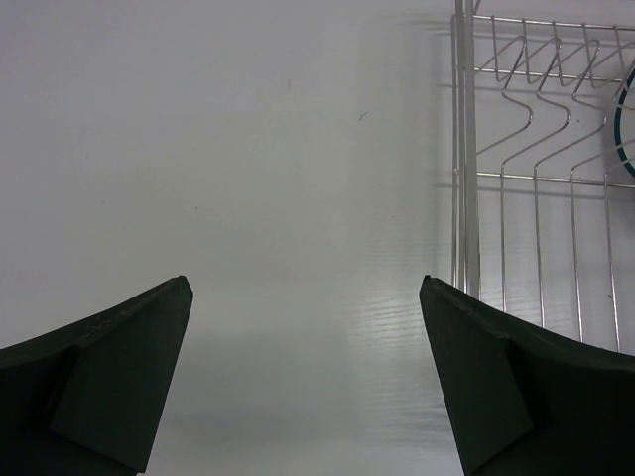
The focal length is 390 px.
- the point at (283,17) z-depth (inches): 16.3
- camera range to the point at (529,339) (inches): 3.3
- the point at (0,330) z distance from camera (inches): 13.0
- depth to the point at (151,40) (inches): 16.0
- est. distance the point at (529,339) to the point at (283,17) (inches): 16.8
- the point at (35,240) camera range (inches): 13.8
